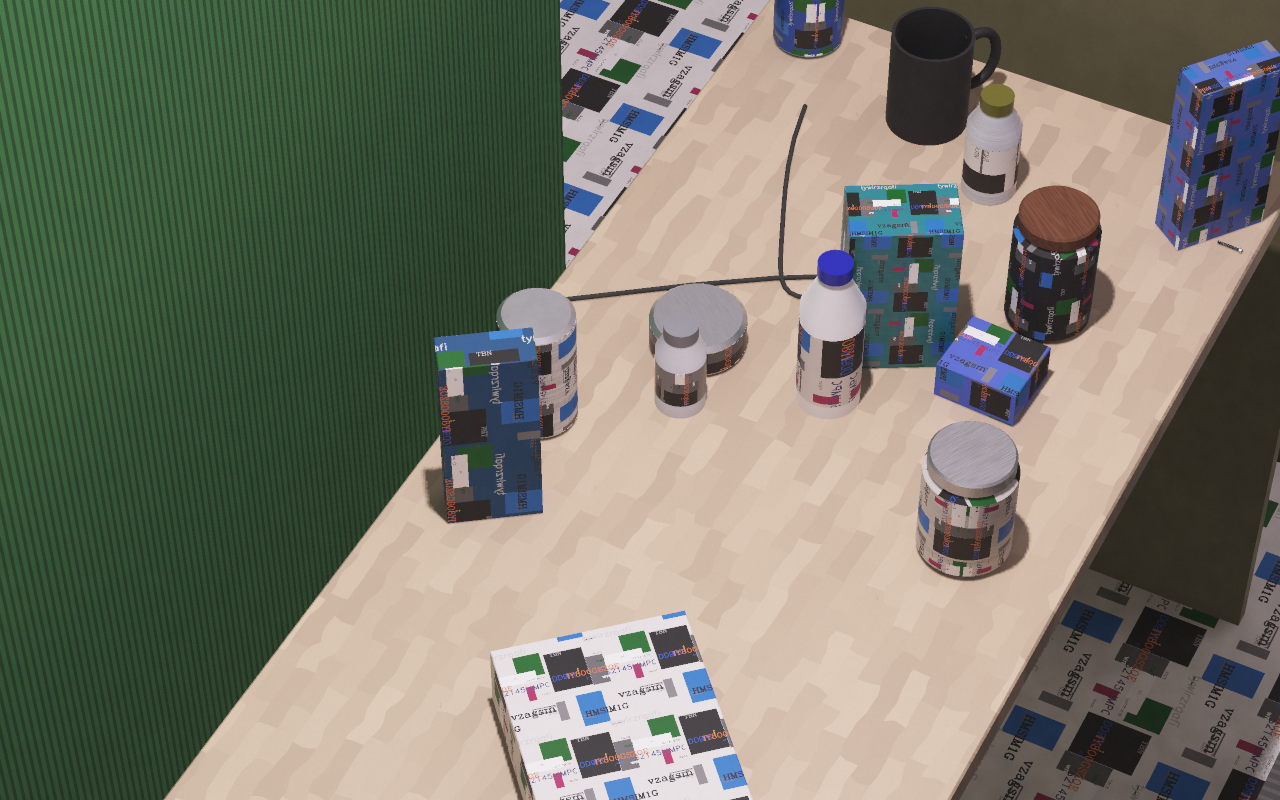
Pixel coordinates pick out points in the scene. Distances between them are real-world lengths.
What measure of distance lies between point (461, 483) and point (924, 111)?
61.1cm

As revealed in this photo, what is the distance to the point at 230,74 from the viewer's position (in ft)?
9.13

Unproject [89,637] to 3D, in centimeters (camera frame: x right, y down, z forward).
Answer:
(-48.1, 20.8, 290.8)

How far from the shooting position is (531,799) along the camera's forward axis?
2.51m

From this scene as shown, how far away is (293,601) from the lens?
10.795ft

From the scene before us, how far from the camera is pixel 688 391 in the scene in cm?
280.7

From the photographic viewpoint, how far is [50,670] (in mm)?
2862

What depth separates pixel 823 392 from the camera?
280.6 cm

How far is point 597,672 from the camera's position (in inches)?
101.11

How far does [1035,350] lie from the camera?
283.2cm

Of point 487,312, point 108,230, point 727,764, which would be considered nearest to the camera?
point 727,764

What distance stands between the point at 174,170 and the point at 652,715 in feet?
2.04

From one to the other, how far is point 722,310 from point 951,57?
33.4cm

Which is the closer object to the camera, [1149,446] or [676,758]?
[676,758]

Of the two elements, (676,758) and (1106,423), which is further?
(1106,423)

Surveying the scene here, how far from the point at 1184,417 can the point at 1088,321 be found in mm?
585

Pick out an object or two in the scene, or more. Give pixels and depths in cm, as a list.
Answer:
- bottle (680, 367): 278.4 cm

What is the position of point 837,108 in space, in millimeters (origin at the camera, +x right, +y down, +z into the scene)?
(184, -271, 3096)
